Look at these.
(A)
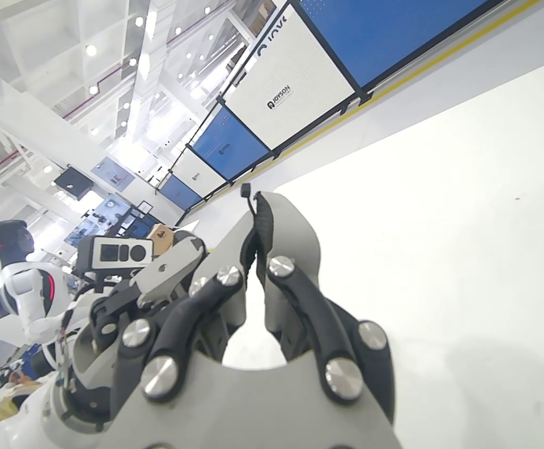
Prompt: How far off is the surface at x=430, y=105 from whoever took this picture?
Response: 5.0ft.

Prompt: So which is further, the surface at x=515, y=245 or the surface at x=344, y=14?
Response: The surface at x=344, y=14.

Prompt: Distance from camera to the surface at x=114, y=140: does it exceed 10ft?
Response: Yes.

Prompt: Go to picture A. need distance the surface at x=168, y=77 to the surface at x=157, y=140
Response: 5.0ft.

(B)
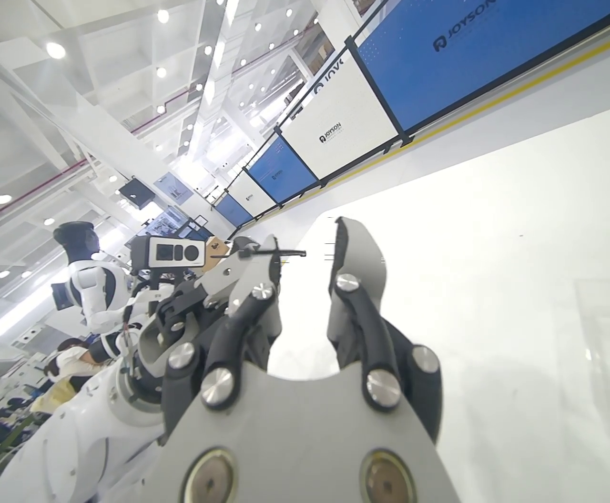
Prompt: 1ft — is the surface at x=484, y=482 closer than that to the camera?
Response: Yes.

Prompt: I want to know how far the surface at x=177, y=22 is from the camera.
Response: 13.0ft.

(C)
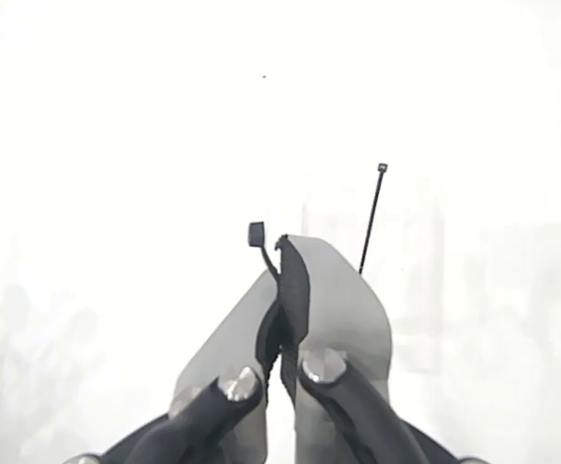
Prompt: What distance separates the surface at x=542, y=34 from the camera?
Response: 0.8ft.

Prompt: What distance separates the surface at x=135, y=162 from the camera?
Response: 1.2ft.

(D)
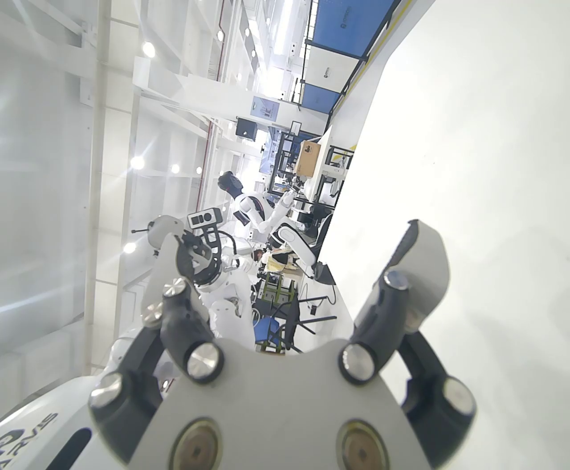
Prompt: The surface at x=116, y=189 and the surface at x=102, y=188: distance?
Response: 0.6ft.

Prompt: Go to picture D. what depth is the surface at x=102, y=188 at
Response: 9.7ft.

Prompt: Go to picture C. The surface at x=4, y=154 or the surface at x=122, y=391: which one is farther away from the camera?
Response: The surface at x=4, y=154.

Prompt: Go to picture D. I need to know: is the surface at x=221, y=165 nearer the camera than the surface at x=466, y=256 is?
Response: No.

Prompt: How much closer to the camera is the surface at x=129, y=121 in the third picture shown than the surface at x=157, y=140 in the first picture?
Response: 18.4ft.

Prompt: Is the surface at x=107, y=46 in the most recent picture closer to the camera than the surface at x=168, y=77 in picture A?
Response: Yes.

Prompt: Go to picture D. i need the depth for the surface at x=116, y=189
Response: 9.8ft.

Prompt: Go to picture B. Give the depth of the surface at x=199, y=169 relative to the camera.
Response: 19.6ft.

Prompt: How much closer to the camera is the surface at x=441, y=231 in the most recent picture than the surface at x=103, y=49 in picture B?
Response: 10.8ft.

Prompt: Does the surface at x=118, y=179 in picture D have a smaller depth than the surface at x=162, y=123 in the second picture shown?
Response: Yes.

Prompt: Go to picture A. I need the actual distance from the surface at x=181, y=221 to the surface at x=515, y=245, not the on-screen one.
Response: 16.7ft.

